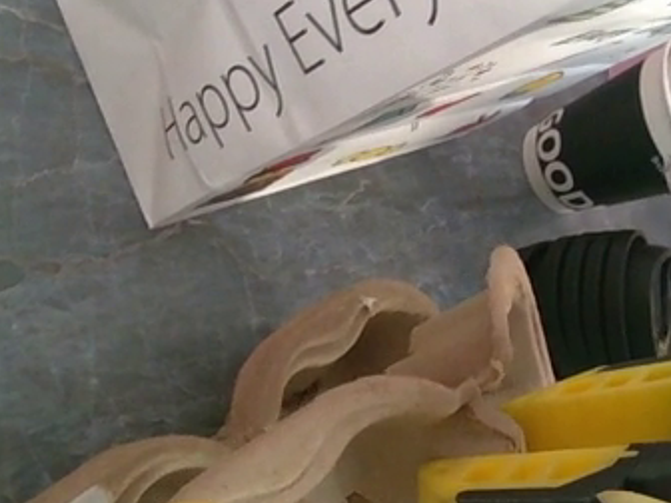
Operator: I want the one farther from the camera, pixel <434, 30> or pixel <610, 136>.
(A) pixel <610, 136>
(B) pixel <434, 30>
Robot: A
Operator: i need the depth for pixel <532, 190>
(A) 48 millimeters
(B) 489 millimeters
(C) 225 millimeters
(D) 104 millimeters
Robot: B
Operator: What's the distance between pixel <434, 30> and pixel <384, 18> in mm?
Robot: 16 millimeters
